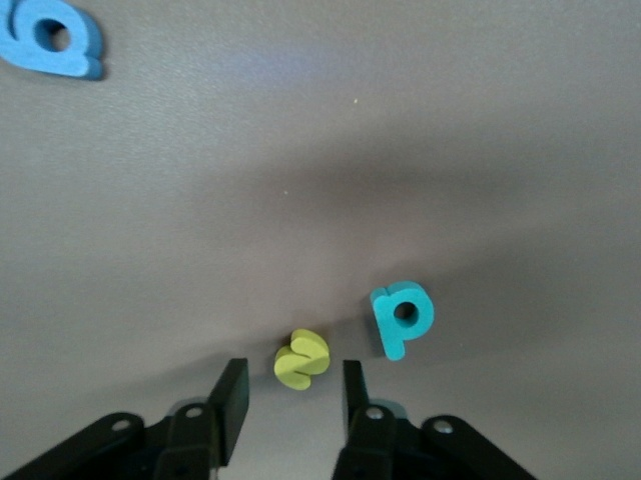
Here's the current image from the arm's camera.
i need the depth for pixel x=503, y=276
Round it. ~7 in.
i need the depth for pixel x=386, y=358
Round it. ~7 in.
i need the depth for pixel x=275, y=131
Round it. ~6 in.
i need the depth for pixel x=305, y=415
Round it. ~7 in.
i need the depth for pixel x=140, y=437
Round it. ~4 in.
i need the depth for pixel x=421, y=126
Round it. ~6 in.
